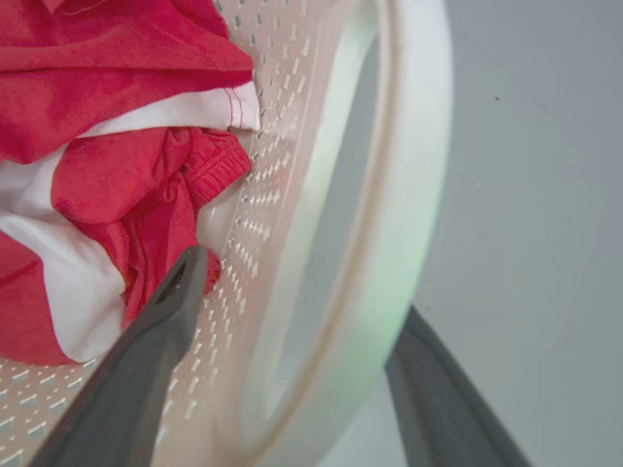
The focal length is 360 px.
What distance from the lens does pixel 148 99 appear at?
16.5 cm

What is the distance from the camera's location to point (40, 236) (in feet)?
0.47

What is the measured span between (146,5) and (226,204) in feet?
0.34

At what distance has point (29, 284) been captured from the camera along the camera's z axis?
14.7 centimetres

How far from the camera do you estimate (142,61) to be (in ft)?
0.52

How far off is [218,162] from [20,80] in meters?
0.09

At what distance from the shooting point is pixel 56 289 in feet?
0.49

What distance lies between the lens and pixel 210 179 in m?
0.18

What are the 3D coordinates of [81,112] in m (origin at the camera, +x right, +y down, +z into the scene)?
(-0.101, -0.053, 0.148)

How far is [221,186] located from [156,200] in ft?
0.11

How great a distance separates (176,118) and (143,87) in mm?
20

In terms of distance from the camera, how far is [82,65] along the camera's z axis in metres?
0.14

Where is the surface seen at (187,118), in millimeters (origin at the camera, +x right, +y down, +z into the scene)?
(-63, -58, 176)

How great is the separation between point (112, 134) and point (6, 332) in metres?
0.10

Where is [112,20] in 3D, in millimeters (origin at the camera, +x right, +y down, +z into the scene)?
(-91, -98, 155)

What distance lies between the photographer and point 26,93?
134 millimetres

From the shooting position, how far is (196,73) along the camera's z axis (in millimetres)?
174

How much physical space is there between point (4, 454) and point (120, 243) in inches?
3.74
